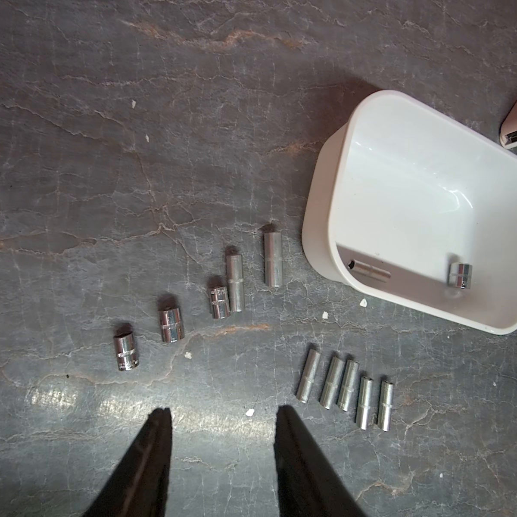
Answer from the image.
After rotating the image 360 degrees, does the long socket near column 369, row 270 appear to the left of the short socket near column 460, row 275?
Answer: yes
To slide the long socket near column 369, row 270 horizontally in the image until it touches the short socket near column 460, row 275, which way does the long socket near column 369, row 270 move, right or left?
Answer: right
